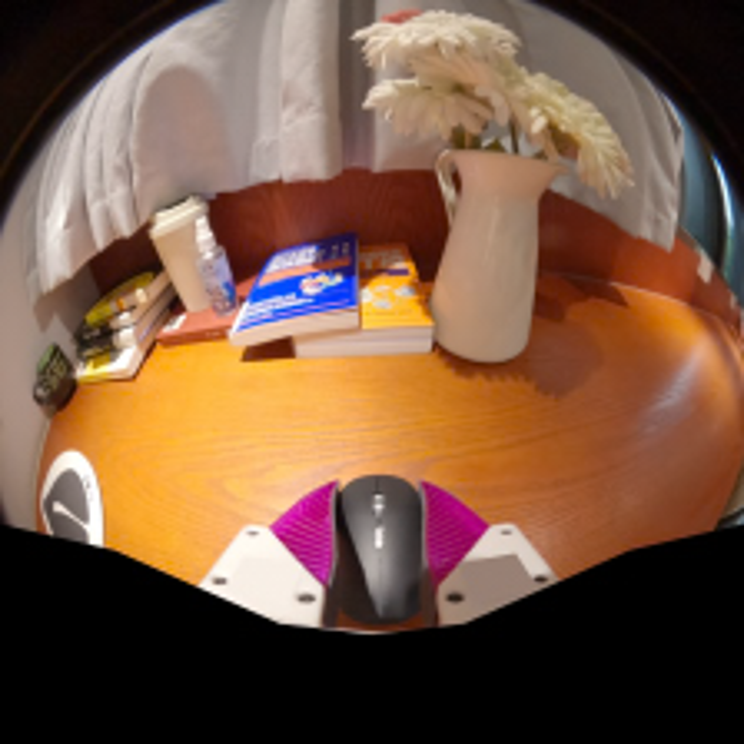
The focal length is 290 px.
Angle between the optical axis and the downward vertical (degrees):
43°
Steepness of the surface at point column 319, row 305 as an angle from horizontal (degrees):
4°
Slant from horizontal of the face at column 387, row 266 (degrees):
2°
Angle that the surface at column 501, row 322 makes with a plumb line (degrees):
13°
